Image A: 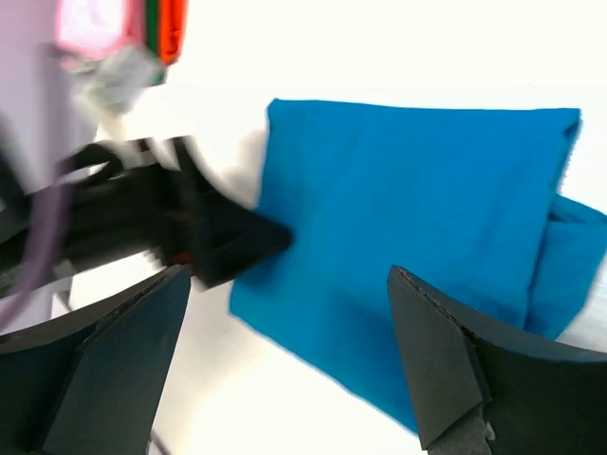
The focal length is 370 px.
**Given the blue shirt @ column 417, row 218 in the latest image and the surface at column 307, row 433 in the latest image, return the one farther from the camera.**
The surface at column 307, row 433 in the latest image

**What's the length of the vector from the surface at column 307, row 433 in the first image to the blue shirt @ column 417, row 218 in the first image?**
Approximately 8.4 inches

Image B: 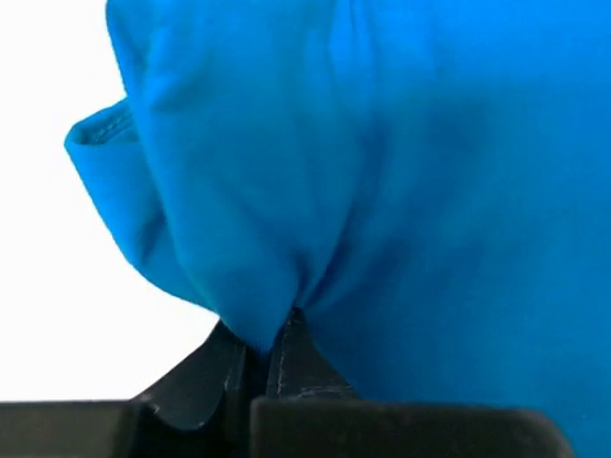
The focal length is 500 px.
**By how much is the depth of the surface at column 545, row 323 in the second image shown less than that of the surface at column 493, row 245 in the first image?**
3.3 inches

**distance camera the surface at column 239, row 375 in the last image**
Approximately 3.6 inches

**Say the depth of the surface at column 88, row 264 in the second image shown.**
Approximately 7.5 inches

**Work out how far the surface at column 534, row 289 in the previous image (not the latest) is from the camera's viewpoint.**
Approximately 8.2 inches

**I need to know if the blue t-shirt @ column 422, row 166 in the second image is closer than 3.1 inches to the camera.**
No

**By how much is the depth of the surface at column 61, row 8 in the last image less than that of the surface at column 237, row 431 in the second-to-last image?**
8.5 inches

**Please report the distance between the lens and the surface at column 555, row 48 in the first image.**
Approximately 8.3 inches

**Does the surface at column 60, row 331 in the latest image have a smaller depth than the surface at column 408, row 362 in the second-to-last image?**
No

